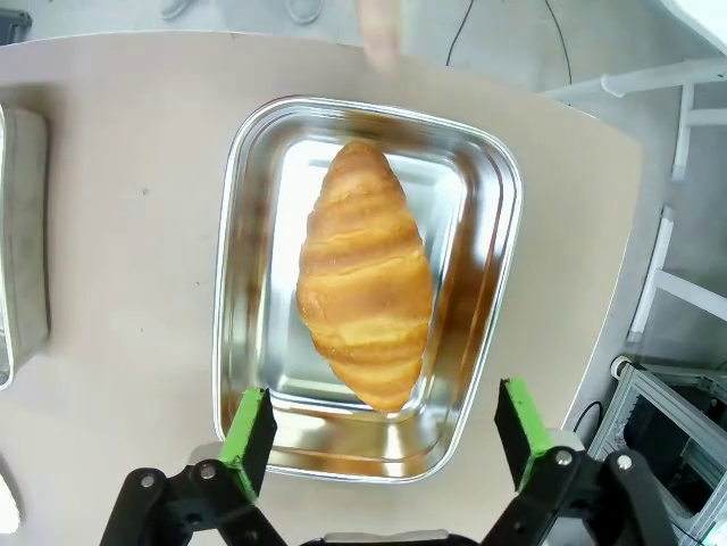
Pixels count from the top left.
What distance separates the spot at (x=143, y=369) from the camera in millimetres? A rough figure will do. Spell it out. Two hundred thirty-eight millimetres
The bread @ (x=364, y=274) to the container @ (x=483, y=217), how far in millimetres? A rough figure will do. Spell it out. Sixty-six millimetres
The spot at (x=510, y=24) or the bread @ (x=364, y=274), which one's closer? The bread @ (x=364, y=274)
Give me the depth of the container @ (x=483, y=217). I need it in millimetres. A rough figure will do. Spell it out. One hundred ninety-three millimetres
Camera-to-spot at (x=114, y=135) range in millimetres? A rough figure will do. Spell it out. One hundred ninety-seven millimetres
The spot at (x=311, y=413) and the spot at (x=642, y=116): distance in millimetres? A rough figure will do. Spell it out. One thousand four hundred four millimetres
